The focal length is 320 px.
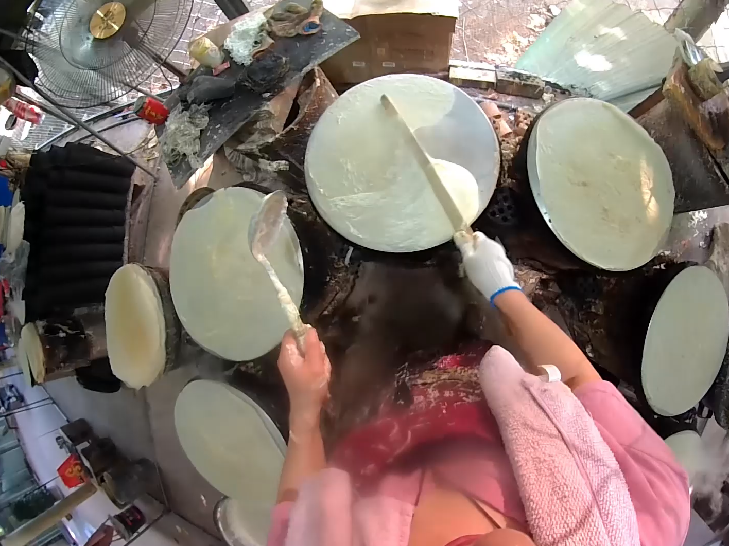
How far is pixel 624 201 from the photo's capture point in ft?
1.594

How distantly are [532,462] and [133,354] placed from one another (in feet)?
3.300

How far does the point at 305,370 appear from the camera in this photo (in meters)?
0.394

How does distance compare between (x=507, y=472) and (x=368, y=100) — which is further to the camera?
(x=368, y=100)

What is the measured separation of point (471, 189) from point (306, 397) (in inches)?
17.83

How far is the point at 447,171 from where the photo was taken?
546 mm

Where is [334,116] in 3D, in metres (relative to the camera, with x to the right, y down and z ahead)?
(-0.069, -0.335, 0.616)

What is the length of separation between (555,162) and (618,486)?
583 millimetres

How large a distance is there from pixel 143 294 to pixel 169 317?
0.109 meters

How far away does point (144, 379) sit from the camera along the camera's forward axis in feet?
2.477

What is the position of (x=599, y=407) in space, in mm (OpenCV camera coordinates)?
(250, 145, 248)

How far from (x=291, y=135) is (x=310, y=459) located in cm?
74.6

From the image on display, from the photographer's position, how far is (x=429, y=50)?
1.240 meters

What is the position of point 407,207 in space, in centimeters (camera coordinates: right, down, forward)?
(8.1, -12.4, 58.8)

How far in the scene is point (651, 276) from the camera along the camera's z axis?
564 millimetres

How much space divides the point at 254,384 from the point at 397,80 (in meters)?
0.800

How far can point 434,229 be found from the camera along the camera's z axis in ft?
1.941

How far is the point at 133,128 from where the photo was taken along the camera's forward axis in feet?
5.769

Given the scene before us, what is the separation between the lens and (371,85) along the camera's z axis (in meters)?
0.600
